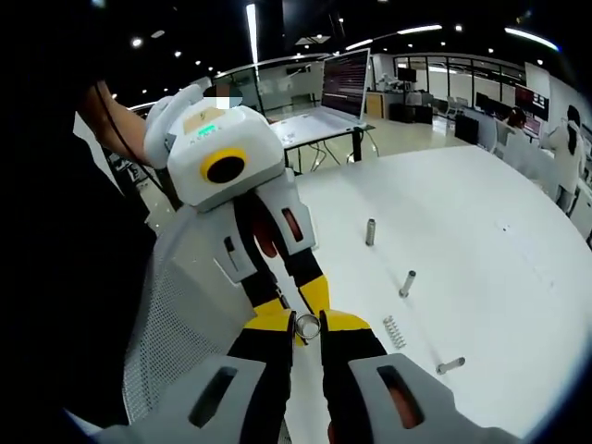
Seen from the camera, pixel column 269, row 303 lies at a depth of 13 cm.
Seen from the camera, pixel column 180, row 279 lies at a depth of 23 cm.
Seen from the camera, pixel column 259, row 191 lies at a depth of 14 cm.
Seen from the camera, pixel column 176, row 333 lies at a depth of 19 cm.
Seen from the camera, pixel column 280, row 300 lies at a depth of 13 cm.
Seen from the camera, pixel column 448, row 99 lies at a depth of 320 cm.
